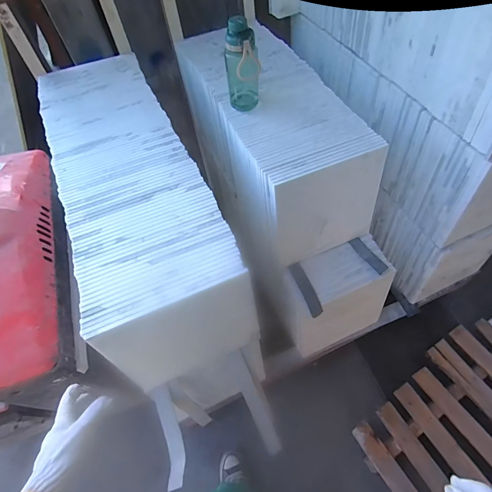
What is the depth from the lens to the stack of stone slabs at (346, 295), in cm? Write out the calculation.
Edges: (286, 319), (395, 269)
True size across the view: about 38.2 cm
Size in the image = sqrt((395 - 286)^2 + (319 - 269)^2) = 120 px
Focal length: about 320 px
Depth = focal length * true size / size in the image = 320 * 38.2 / 120 = 101.9 cm
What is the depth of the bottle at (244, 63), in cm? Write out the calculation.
Edges: (236, 15), (249, 111)
True size across the view: about 23.6 cm
Size in the image = sqrt((249 - 236)^2 + (111 - 15)^2) = 97 px
Depth = focal length * true size / size in the image = 320 * 23.6 / 97 = 77.9 cm
